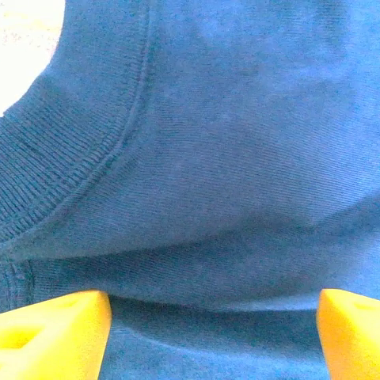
- end effector lateral offset to the ribbed collar at x=46, y=158 (centimeters; count right as positive): -4.8
- camera-to-ribbed collar at x=46, y=158 distance (centimeters): 8.9
- vertical error from the gripper's centerline to the ribbed collar at x=46, y=158, wrist view (centimeters; use signs: + is up): 4.2
